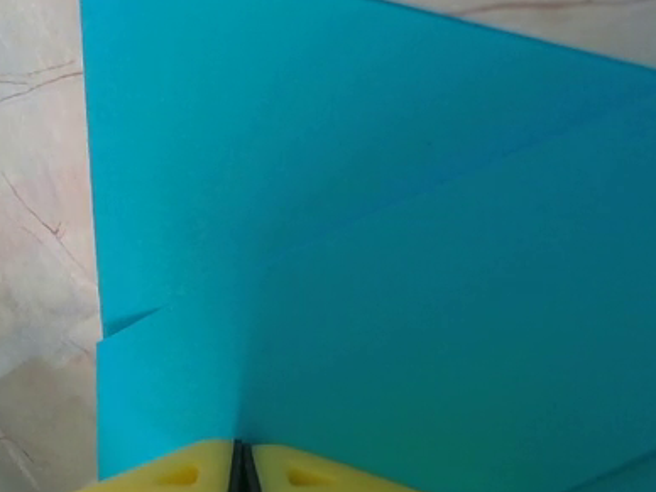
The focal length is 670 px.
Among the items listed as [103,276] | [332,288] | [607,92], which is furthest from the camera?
[103,276]

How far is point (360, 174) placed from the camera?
64 mm

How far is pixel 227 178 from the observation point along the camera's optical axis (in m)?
0.074

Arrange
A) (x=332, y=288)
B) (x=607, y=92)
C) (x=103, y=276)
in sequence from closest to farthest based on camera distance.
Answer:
1. (x=607, y=92)
2. (x=332, y=288)
3. (x=103, y=276)

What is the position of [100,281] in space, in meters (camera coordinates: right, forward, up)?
(-0.034, 0.097, -0.005)

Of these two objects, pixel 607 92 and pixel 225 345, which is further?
pixel 225 345

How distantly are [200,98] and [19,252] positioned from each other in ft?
0.212

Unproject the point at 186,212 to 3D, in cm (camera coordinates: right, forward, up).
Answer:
(-1.7, 8.0, 0.4)

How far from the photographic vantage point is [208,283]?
0.083 meters

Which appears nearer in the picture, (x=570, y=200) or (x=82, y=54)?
(x=570, y=200)

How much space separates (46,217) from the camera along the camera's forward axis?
10.5 centimetres

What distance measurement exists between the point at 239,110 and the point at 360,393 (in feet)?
0.109

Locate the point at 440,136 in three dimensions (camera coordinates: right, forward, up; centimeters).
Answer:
(0.9, 5.7, 0.9)

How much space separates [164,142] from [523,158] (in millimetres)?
42

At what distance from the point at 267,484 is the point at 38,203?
0.201 ft

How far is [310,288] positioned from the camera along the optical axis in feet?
0.237

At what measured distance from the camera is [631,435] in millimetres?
58

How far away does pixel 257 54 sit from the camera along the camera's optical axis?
0.213 feet

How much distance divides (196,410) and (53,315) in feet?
0.135

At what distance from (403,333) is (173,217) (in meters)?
0.033

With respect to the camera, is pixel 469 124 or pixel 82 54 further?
pixel 82 54

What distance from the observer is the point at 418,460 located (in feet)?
0.238

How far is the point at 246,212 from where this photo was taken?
7.4 centimetres
